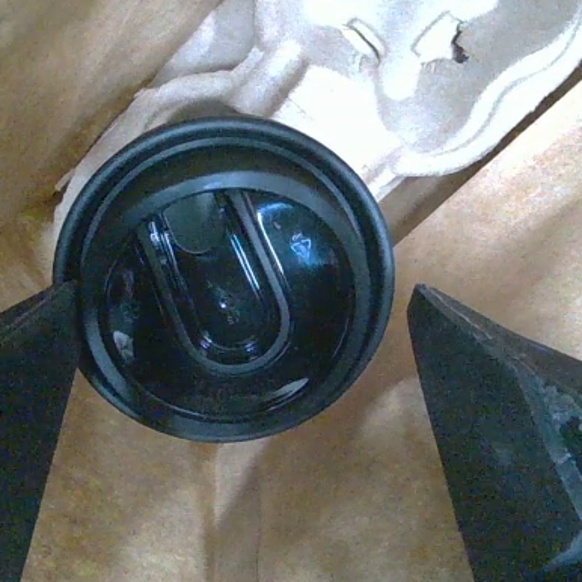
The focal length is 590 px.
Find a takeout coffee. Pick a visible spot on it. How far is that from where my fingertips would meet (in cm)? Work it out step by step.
Where the fingertips would meet: pixel (246, 298), depth ≈ 14.9 cm
Takeout coffee: pixel (226, 297), depth ≈ 14.4 cm
Forward = object depth - fingertip depth = 14.4 - 14.9 = -0.5 cm
Right of the fingertips ≈ -0.5 cm
Down from the fingertips ≈ -0.1 cm
Straight-line distance = √(forward² + right² + down²) = √((-0.5)² + (-0.5)² + (-0.1)²) = 0.7 cm
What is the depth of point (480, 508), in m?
0.10
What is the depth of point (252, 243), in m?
0.14
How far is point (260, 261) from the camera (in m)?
0.14
